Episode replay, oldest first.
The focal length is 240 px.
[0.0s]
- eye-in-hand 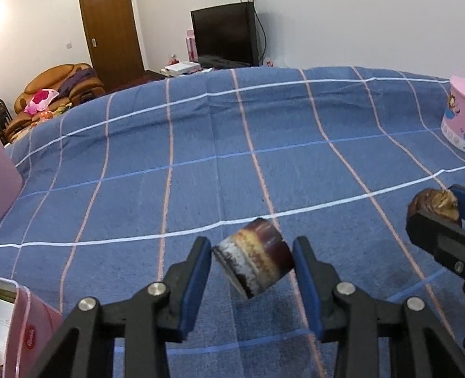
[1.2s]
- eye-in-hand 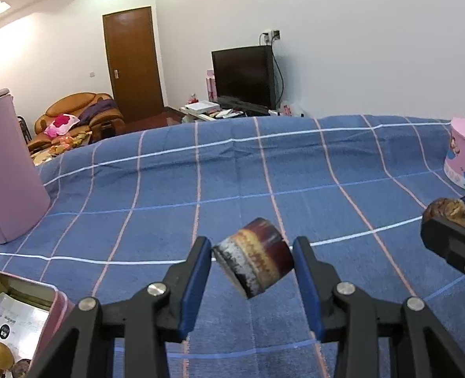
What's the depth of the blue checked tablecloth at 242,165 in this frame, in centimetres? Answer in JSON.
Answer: {"answer_cm": 32.0}
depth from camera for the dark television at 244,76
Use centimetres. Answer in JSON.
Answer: {"answer_cm": 162.9}
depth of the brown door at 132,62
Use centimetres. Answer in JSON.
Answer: {"answer_cm": 348.8}
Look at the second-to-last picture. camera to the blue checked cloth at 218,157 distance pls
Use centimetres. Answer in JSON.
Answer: {"answer_cm": 25.4}
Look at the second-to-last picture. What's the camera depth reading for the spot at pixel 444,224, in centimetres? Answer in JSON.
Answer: {"answer_cm": 7.5}
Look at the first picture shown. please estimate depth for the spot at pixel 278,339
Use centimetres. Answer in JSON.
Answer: {"answer_cm": 11.7}
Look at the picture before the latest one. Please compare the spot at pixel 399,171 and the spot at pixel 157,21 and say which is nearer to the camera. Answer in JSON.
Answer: {"answer": "spot at pixel 399,171"}
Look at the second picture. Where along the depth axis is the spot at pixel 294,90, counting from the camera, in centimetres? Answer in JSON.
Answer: {"answer_cm": 145.7}
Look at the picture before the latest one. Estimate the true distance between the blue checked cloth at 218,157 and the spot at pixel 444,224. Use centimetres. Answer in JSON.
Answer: {"answer_cm": 21.5}
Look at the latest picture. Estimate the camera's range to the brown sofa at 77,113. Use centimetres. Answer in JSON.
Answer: {"answer_cm": 290.4}
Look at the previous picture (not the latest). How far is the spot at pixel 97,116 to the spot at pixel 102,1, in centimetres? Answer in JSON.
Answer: {"answer_cm": 418.0}
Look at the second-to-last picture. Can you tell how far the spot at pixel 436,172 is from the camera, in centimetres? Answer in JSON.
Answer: {"answer_cm": 18.9}
